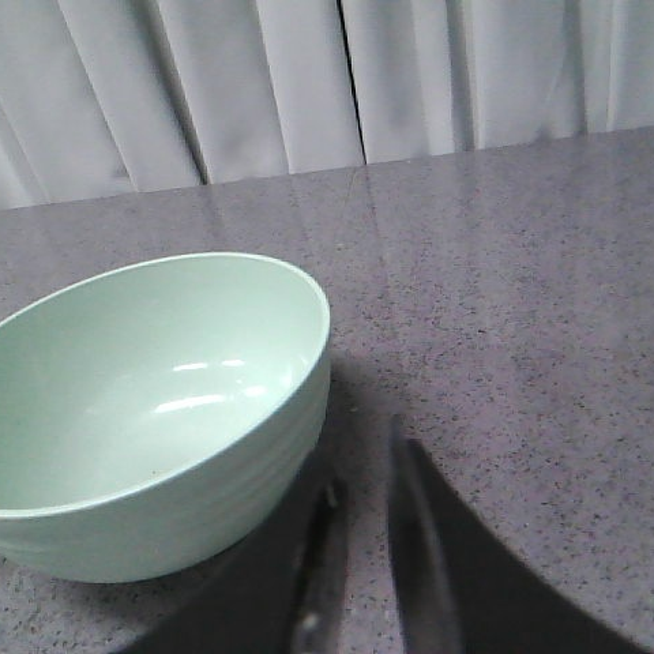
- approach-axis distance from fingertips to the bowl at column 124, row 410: 26.1 centimetres.
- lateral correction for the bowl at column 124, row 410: Left.
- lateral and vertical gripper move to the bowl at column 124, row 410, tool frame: Left 14.2 centimetres / down 12.8 centimetres.
